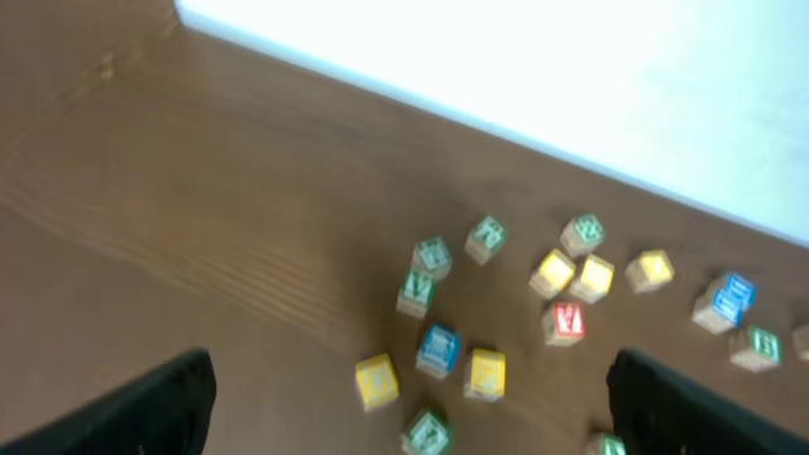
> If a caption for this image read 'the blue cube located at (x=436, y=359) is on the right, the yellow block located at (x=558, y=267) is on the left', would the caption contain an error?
yes
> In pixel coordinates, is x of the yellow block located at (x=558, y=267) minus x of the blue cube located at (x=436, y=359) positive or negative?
positive
